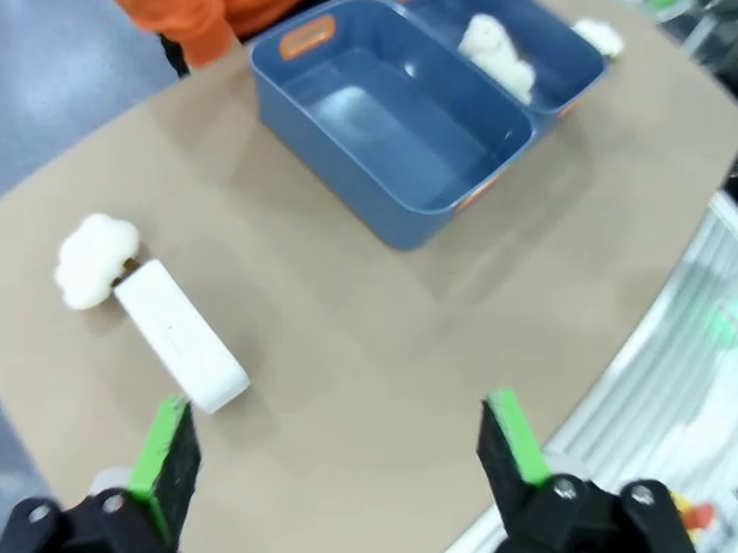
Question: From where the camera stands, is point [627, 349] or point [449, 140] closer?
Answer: point [449, 140]

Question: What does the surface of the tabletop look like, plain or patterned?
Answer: It looks plain and smooth, with a few soft shadows across it.

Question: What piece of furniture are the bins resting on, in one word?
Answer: Table

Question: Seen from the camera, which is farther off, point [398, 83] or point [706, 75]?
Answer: point [706, 75]

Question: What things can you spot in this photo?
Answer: Blue bins, white objects, a tabletop, gripper fingers

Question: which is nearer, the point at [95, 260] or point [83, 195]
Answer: the point at [95, 260]

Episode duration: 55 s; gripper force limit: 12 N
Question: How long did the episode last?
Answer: The episode lasted 55 seconds.

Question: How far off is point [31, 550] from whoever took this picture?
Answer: 71 mm

